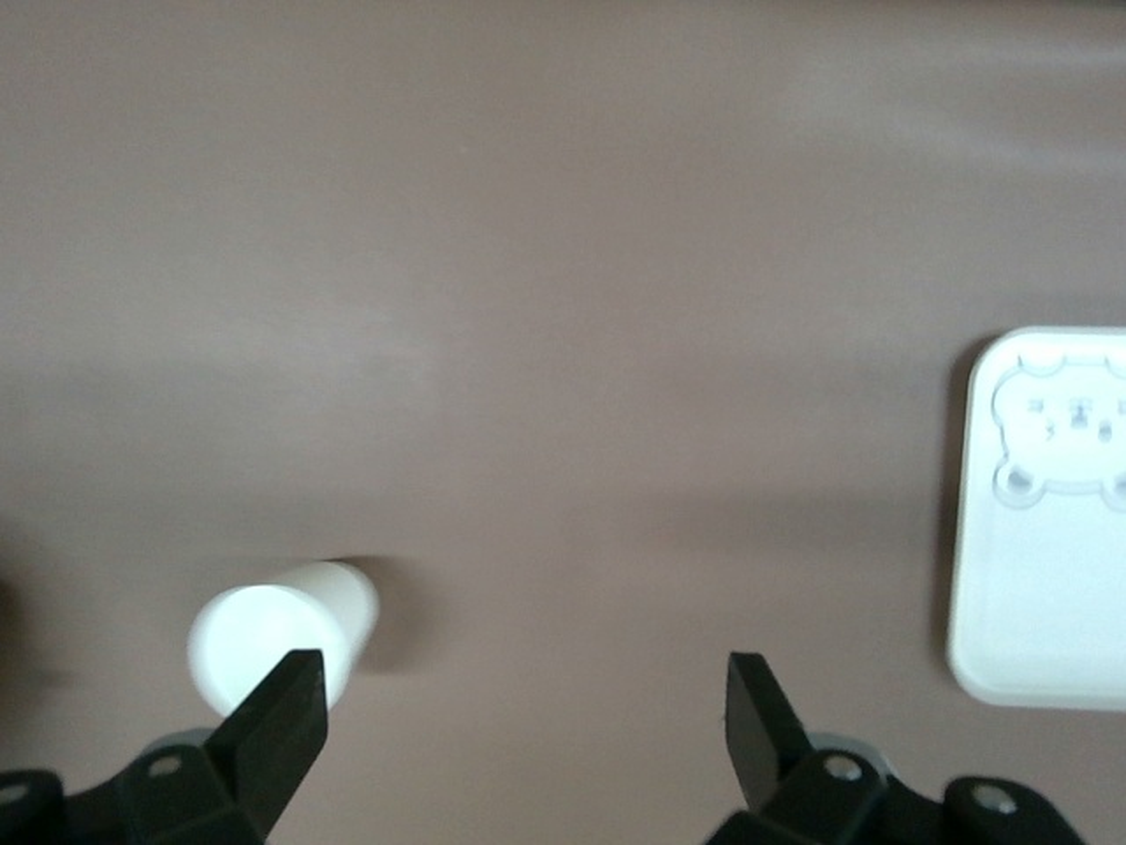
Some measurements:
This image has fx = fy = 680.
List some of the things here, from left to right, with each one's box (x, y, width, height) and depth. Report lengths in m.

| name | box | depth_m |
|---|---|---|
| white cylinder | [188, 562, 190, 154] | 0.353 |
| white plastic tray | [948, 327, 178, 382] | 0.411 |

